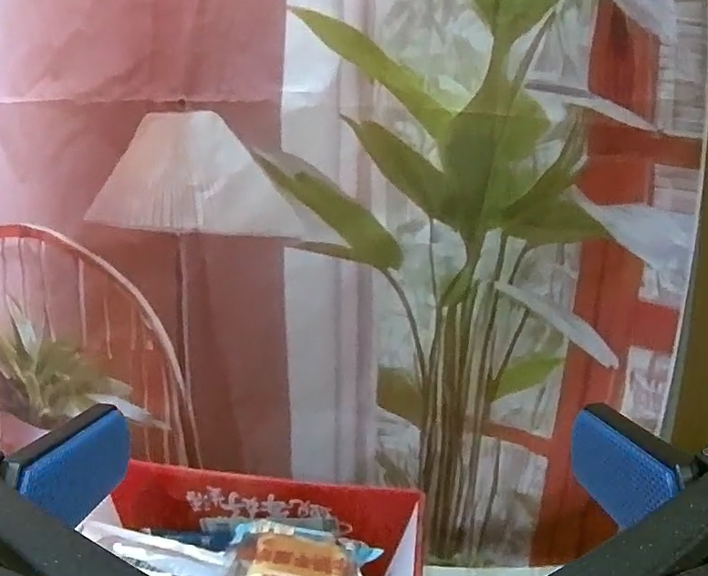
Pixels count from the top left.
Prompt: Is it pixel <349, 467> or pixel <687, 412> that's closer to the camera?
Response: pixel <687, 412>

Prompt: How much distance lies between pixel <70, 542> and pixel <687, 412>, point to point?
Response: 68.4 centimeters

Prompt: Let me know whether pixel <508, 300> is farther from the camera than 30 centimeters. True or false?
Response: true

